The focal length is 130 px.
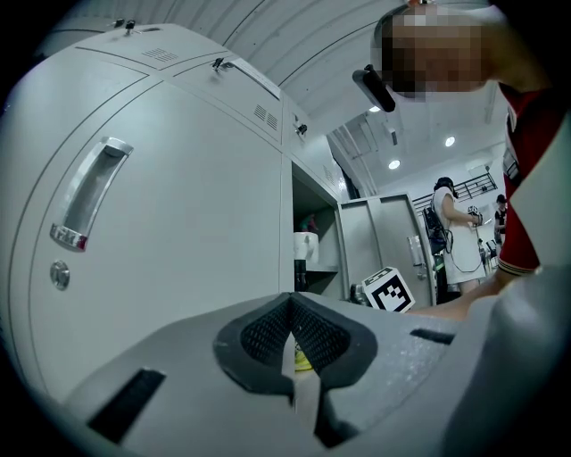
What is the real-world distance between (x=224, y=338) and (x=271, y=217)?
0.165m

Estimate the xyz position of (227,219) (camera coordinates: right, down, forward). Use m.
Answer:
(-0.067, -0.010, 0.147)

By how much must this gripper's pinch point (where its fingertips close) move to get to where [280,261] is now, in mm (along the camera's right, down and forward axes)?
(-17, -6, 77)

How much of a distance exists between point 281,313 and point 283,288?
9.3cm

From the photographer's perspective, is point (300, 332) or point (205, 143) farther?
point (205, 143)

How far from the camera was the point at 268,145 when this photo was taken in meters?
0.243

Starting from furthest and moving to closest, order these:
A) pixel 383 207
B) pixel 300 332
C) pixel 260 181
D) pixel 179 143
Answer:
pixel 383 207
pixel 260 181
pixel 179 143
pixel 300 332

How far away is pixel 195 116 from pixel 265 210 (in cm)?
17.7

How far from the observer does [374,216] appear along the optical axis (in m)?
0.393

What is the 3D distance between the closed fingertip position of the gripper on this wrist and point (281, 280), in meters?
0.073

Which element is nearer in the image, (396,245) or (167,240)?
(167,240)

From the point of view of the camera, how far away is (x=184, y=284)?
0.097 metres

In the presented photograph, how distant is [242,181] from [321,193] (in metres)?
0.287

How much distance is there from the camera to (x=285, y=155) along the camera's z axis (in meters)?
0.277

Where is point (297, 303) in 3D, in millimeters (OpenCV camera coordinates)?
(8, 56, 91)

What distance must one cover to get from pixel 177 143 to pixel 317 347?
0.233 metres

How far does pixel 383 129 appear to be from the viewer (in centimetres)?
301.0

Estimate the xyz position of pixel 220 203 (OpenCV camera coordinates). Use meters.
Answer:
(-0.076, -0.028, 0.144)

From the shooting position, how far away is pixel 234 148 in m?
0.178

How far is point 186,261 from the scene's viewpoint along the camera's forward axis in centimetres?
10.4

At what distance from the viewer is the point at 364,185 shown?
453.9 cm

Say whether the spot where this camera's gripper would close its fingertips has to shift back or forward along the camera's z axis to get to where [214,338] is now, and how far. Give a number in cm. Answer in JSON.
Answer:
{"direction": "back", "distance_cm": 6.6}

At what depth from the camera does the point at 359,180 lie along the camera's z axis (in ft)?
14.248

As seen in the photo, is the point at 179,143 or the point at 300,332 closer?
the point at 300,332

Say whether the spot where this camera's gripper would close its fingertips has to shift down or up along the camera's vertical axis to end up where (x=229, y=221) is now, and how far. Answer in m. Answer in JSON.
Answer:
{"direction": "up", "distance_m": 0.060}

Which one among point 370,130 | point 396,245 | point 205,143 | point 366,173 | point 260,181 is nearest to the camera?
point 205,143

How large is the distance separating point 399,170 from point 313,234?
19.180 ft
